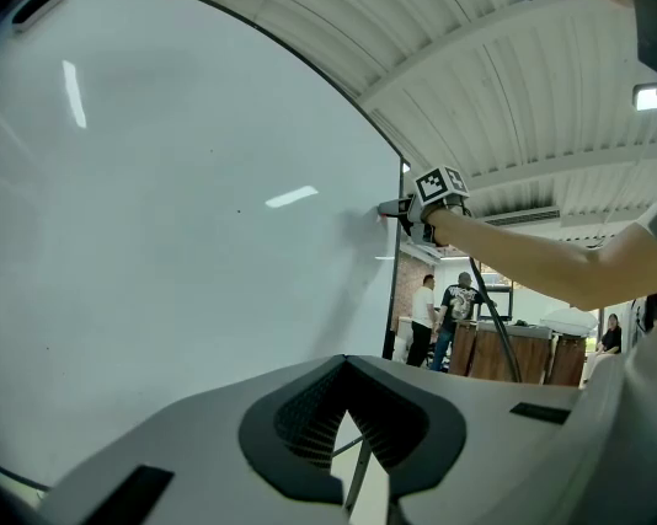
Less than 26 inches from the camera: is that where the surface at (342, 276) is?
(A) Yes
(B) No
A
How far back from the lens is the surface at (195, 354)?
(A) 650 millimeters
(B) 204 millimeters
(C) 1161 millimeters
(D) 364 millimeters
B
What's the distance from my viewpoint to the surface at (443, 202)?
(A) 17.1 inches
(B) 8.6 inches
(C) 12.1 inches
C
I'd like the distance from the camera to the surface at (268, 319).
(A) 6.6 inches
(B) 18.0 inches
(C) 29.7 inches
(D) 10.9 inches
D
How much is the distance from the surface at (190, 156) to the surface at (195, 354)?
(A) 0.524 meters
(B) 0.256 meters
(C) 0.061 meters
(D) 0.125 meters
B
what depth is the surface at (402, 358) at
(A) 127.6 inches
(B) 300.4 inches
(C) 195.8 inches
A
